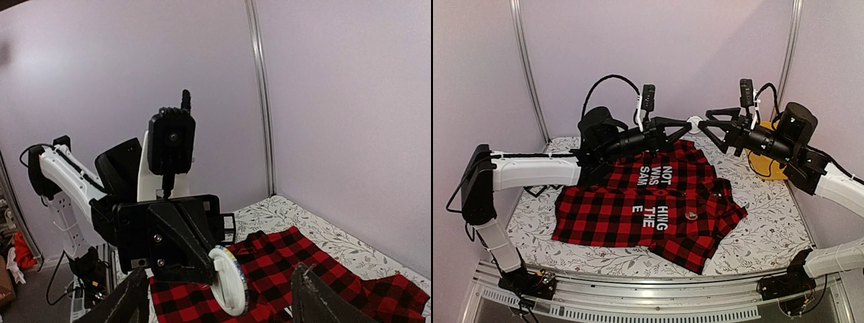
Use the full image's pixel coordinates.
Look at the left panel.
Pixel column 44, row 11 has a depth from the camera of 49.4 centimeters.
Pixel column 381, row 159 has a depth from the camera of 50.0 centimeters.
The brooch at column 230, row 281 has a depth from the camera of 10.1 centimeters.
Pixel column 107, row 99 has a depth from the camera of 66.8 centimeters.
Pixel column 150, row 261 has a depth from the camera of 18.0 centimeters.
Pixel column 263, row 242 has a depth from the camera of 67.2 centimeters.
